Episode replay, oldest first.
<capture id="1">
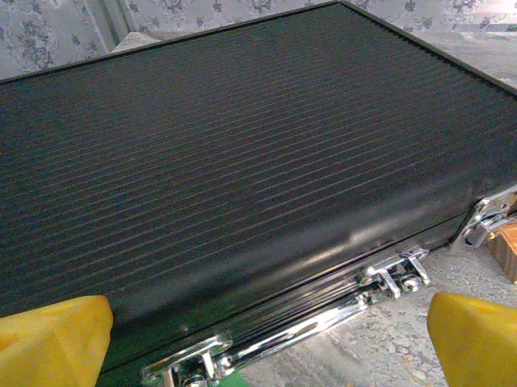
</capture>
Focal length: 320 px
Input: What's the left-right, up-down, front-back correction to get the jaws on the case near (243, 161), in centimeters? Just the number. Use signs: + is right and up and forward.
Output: [-1, 3, 6]
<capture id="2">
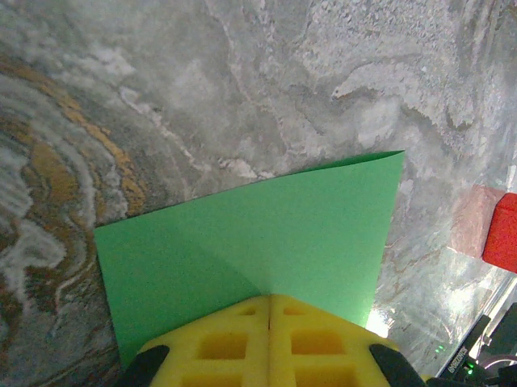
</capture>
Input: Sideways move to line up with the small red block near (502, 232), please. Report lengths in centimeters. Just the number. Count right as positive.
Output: 20
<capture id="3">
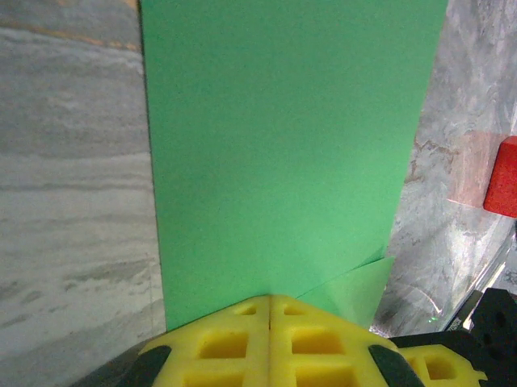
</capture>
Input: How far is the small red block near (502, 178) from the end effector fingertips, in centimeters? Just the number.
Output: 26
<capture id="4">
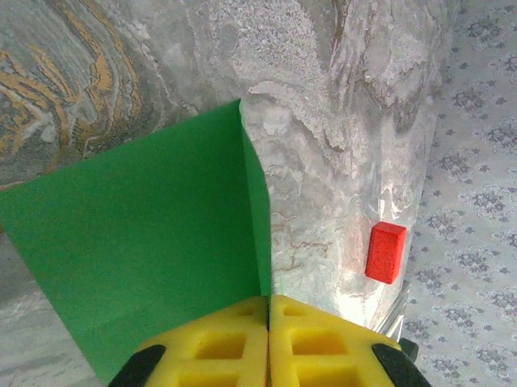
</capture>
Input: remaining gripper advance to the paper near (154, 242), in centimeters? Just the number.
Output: 3
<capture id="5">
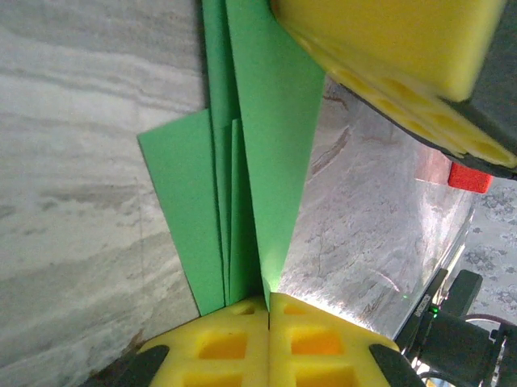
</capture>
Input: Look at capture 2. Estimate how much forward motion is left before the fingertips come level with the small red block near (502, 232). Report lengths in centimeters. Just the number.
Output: 16
